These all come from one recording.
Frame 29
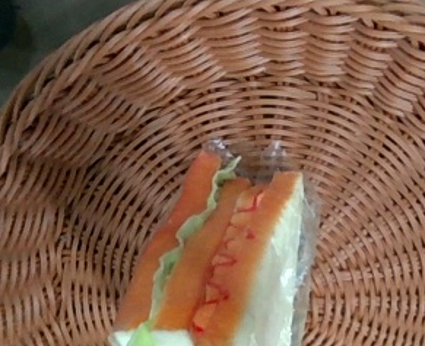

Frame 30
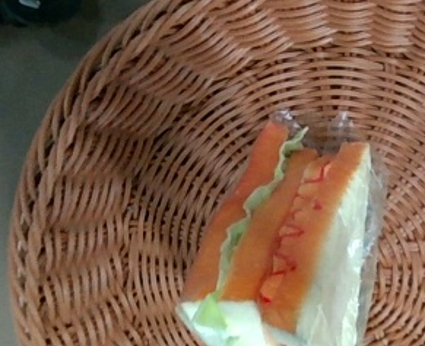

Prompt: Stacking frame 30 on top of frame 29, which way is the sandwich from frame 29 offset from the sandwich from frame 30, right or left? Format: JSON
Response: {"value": "left"}

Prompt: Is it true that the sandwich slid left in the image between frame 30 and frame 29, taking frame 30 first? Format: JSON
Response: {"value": "yes"}

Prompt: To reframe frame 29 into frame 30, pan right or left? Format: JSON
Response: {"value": "left"}

